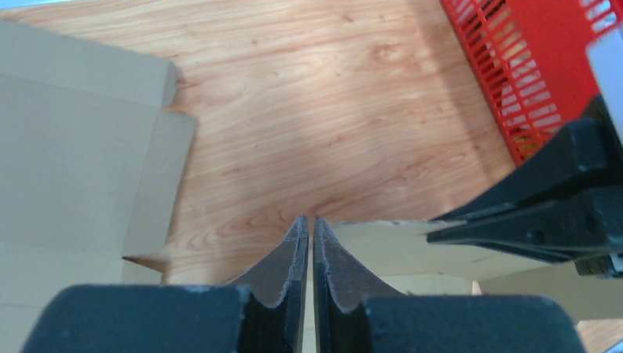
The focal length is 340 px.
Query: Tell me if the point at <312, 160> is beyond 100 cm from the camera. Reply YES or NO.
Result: NO.
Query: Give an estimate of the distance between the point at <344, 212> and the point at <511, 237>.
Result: 28.9 cm.
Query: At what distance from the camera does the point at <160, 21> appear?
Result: 43.9 cm.
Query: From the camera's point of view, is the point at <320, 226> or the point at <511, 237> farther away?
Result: The point at <511, 237>.
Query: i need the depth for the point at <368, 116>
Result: 49.0 cm.
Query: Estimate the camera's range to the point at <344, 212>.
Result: 45.5 cm.
